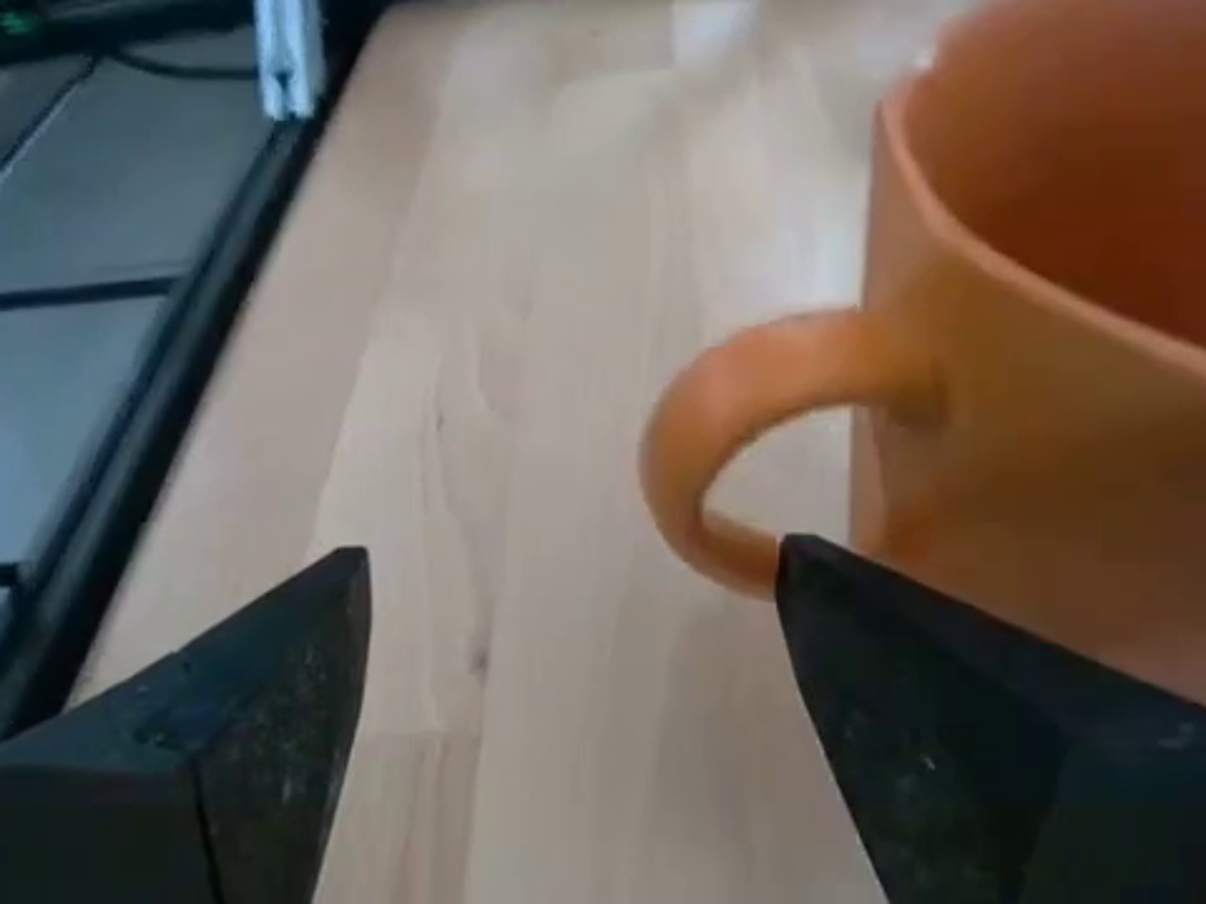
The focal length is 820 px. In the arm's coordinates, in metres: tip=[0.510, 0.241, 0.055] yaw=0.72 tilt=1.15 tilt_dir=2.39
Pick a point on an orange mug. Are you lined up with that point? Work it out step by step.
Orange mug: pixel (1061, 360)
Going straight down, the gripper lands at: (618, 764)
Gap right in the image ≈ 0.051 m
Gap up in the image ≈ -0.004 m
Image right, in the arm's axes = (cos(yaw), sin(yaw)) = (cos(0.72), sin(0.72)) = (0.752, 0.659)
Image up, in the arm's axes = (-sin(yaw), cos(yaw)) = (-0.659, 0.752)
Move = gap right * image right + gap up * image up = 0.051 * (0.752, 0.659) + (-0.004) * (-0.659, 0.752) = (0.041, 0.031) m
New position = tip + move = (0.510, 0.241) + (0.041, 0.031) = (0.551, 0.272) m
Distance to move = sqrt(0.041^2 + 0.031^2) = 0.051 m
Lined up (within 0.02 m)? 0.051 >= 0.02, so no
